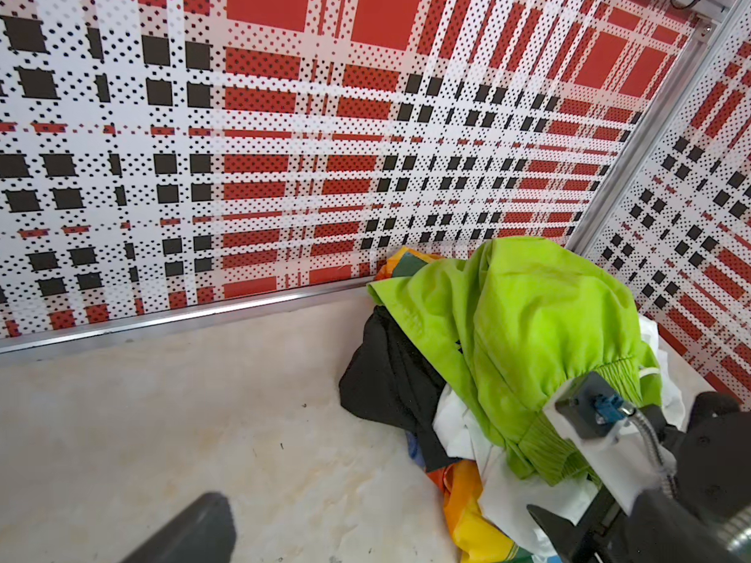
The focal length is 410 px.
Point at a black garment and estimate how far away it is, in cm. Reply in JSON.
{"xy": [391, 384], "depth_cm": 44.0}
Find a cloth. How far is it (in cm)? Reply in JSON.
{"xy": [522, 318], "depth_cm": 41.6}
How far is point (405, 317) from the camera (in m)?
0.472
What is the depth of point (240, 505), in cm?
37.0
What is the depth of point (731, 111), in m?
0.675
